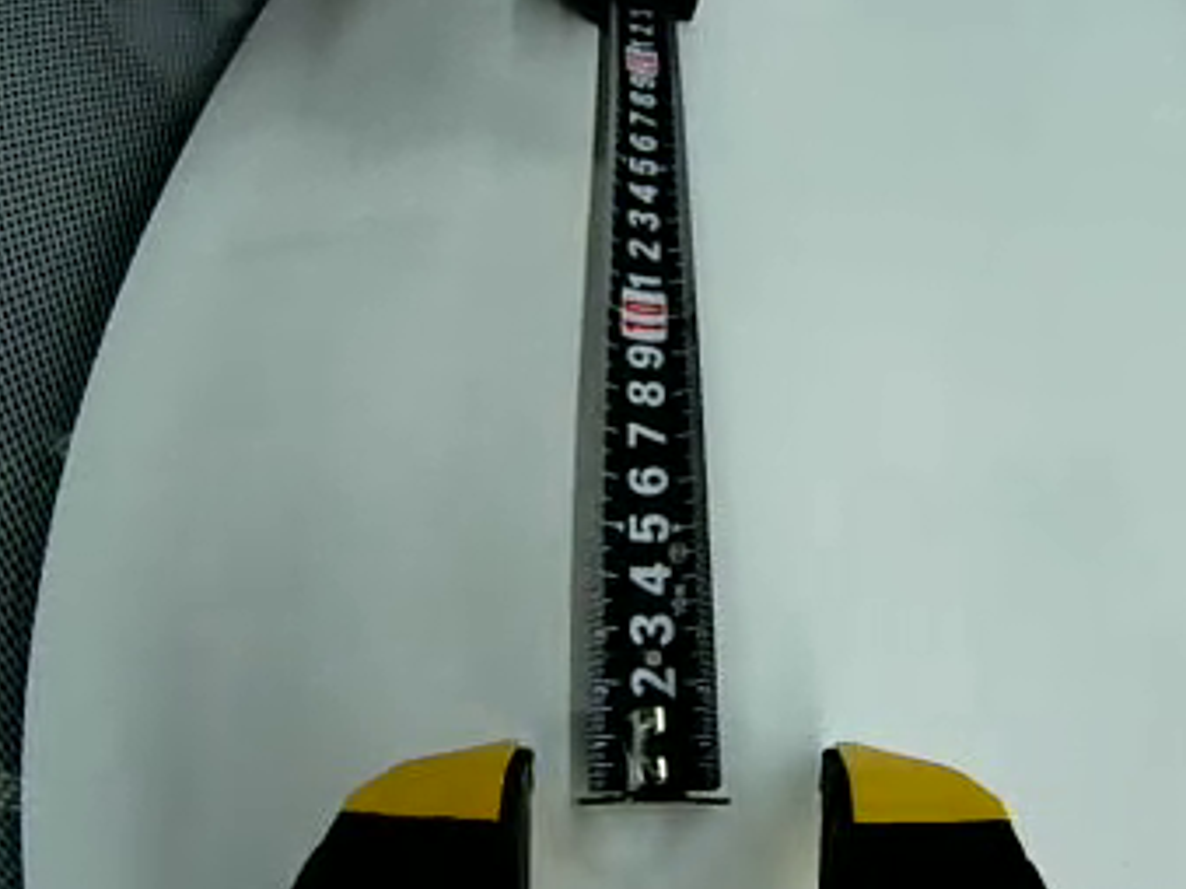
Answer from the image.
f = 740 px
the tape measure located at (648, 750) grip opening: 1.0 inches
